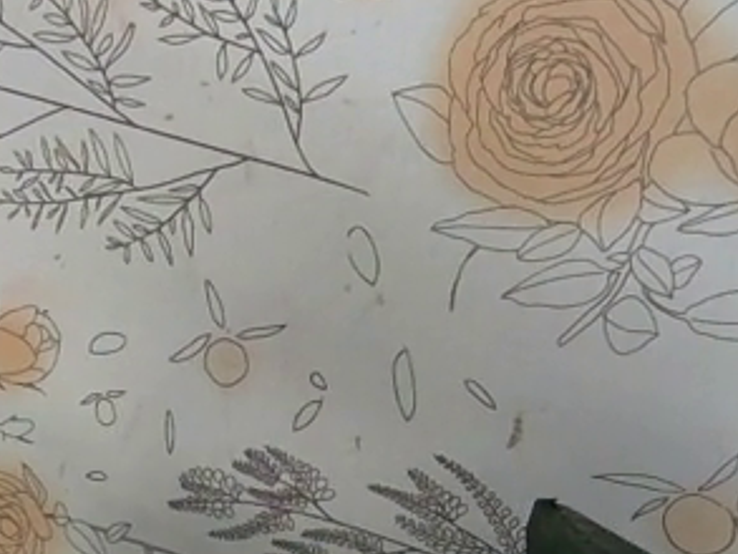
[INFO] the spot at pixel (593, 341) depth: 0.17m
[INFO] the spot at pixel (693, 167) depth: 0.17m
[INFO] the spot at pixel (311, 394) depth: 0.19m
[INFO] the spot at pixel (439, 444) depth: 0.18m
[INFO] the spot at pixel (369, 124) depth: 0.18m
